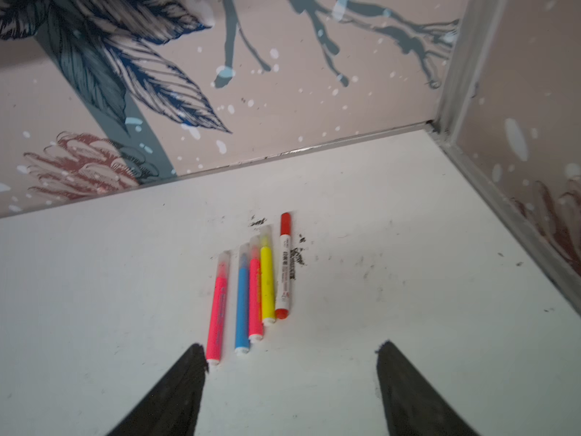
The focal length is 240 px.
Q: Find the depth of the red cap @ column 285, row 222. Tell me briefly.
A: Looks like 37.0 cm.
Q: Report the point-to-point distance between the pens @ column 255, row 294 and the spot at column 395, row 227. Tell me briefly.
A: Best guess: 21.1 cm.
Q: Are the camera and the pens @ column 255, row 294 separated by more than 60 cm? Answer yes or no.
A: no
